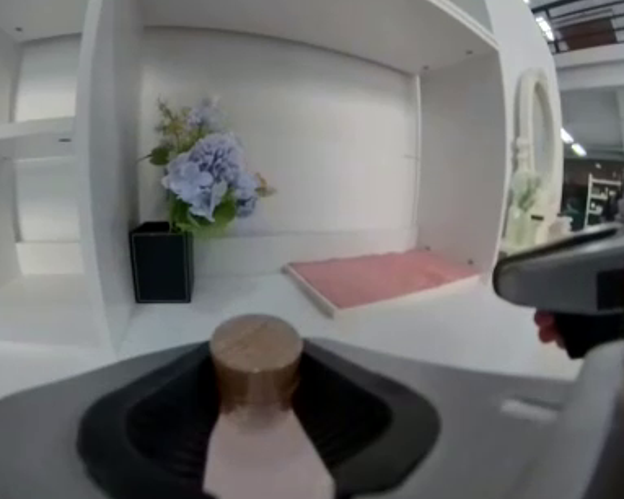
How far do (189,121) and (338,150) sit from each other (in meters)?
0.371

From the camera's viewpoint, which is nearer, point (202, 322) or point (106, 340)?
point (106, 340)

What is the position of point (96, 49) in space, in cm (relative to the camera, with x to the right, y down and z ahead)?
(-18.7, -18.7, 12.4)

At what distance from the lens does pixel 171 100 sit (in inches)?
13.91

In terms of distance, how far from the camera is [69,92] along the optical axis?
251 millimetres

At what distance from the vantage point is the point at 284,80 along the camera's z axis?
44.9cm

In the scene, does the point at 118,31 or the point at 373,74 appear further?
the point at 373,74

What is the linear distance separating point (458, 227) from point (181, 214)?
0.643 metres

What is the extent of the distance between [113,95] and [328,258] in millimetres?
518

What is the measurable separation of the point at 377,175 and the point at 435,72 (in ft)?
1.135

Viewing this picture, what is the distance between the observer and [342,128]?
543 millimetres

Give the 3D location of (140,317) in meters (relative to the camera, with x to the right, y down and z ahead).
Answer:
(-0.231, 0.103, 0.284)

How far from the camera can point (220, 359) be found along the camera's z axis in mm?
73

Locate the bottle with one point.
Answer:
(258, 413)

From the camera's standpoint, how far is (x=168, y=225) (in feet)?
1.187

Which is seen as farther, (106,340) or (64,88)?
(64,88)

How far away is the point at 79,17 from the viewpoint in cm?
17.9

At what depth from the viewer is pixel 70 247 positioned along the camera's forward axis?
0.318 m
